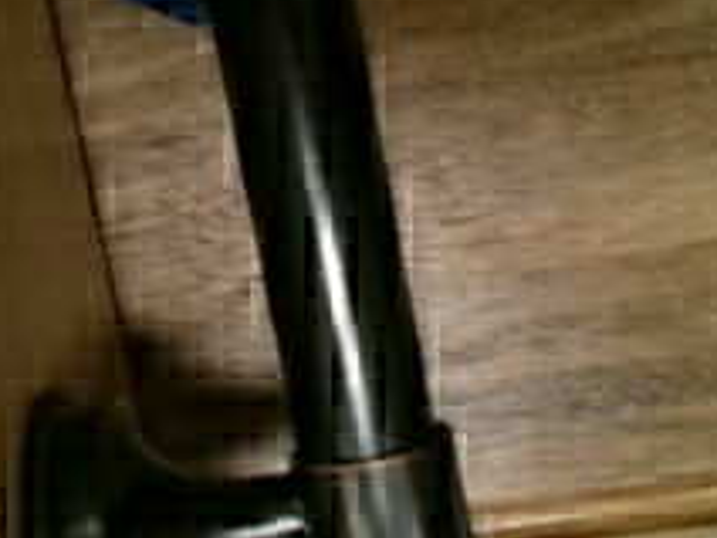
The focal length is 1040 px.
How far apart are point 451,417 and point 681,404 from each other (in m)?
0.047

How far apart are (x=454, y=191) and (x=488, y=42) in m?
0.031

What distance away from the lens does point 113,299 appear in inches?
8.66

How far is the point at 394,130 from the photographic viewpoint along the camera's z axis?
0.217 meters

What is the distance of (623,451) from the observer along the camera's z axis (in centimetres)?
22.3

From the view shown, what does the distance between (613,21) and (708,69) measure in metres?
0.021

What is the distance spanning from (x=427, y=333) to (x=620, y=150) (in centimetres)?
5.4

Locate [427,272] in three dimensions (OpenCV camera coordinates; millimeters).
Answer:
(14, 1, 220)

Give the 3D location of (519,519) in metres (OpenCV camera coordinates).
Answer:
(0.034, 0.053, 0.224)

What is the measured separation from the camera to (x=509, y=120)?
0.217 m

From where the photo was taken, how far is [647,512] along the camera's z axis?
0.735 feet

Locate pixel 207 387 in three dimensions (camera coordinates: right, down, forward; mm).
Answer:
(-32, 25, 222)

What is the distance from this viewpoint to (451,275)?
22.0 centimetres

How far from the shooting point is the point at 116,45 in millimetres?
215

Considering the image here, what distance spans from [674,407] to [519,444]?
3.3 centimetres

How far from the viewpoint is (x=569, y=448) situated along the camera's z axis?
0.223 metres

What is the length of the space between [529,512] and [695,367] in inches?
1.80

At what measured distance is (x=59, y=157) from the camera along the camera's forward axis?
0.202m
